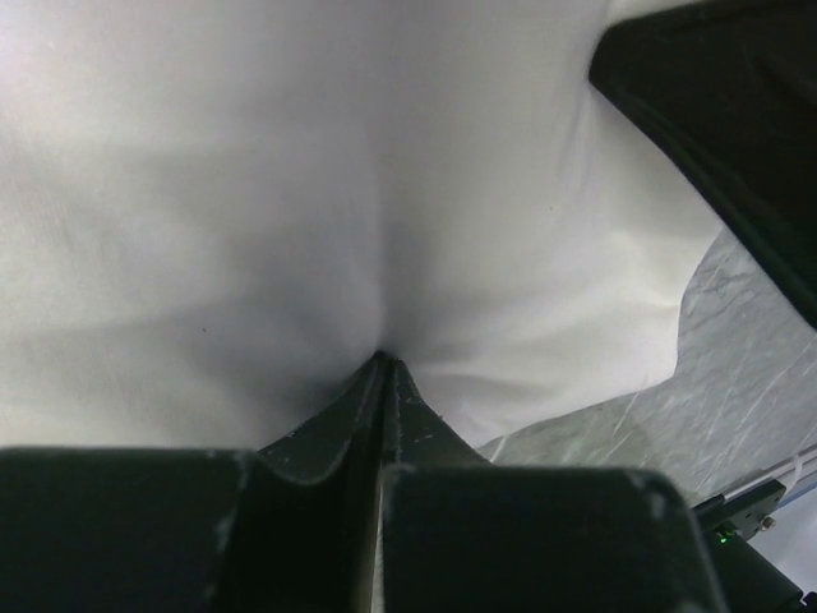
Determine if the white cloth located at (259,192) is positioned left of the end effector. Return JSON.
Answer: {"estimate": true}
